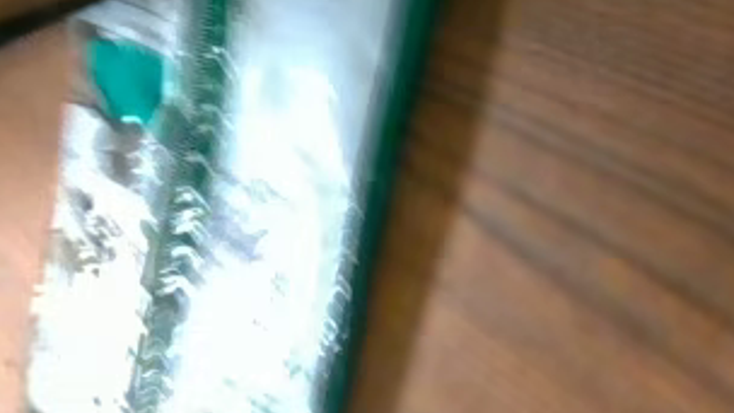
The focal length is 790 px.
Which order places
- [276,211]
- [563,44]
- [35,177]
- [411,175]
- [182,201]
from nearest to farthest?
[563,44]
[411,175]
[276,211]
[182,201]
[35,177]

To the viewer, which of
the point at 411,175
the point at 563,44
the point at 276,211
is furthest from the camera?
the point at 276,211

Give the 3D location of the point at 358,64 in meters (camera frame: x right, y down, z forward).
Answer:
(-0.002, -0.030, 0.166)

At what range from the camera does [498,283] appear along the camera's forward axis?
6.05 inches

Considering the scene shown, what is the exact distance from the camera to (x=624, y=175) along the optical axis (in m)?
0.136

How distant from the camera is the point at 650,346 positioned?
0.135 metres

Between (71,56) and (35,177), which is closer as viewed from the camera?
(71,56)

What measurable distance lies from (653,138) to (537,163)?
2.1 cm

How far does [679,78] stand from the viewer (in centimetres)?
12.9

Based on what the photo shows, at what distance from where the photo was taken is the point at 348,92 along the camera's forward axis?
0.553ft

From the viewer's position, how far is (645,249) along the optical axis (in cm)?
13.5

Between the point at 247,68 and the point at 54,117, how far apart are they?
0.110m

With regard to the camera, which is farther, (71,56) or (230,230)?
(71,56)

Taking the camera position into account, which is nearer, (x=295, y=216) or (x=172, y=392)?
(x=295, y=216)

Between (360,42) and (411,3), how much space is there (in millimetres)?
14

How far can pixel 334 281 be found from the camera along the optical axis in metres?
0.176

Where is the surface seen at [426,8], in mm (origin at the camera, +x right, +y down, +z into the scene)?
(11, -39, 158)

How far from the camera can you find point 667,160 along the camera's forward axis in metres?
0.132

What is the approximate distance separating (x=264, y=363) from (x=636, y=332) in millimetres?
93

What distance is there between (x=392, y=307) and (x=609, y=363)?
4.8 centimetres

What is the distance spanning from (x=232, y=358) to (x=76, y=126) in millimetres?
97

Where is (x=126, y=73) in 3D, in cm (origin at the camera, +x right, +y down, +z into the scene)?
(-6.8, -3.7, 21.6)

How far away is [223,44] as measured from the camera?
0.192 meters
